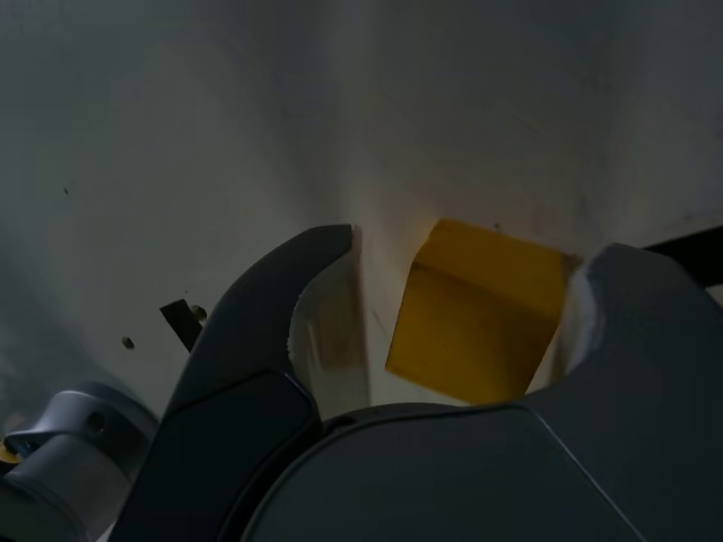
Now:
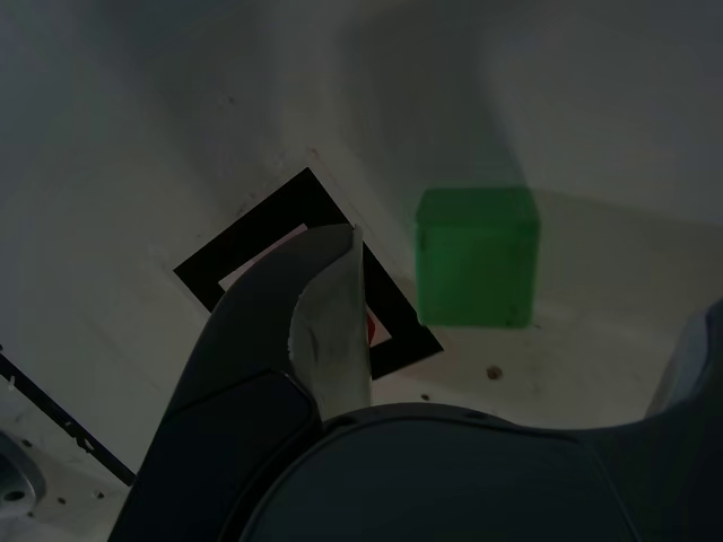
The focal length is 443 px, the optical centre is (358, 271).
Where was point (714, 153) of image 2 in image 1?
out of view
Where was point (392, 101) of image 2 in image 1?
out of view
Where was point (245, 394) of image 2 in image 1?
on the gripper
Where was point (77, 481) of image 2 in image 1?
hidden
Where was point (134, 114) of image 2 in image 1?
out of view
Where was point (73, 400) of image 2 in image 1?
hidden
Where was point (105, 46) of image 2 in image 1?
out of view
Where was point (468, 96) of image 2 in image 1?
out of view
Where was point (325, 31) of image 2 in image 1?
out of view
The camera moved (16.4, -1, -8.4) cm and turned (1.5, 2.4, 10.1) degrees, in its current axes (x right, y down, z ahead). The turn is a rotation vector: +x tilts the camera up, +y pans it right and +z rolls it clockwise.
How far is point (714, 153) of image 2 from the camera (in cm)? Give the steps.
Same point in image 1: out of view, so can't triangulate
Depth by eye ~ 14.8 cm
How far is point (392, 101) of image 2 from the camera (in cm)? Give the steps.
Same point in image 1: out of view, so can't triangulate
Depth by eye ~ 16.6 cm
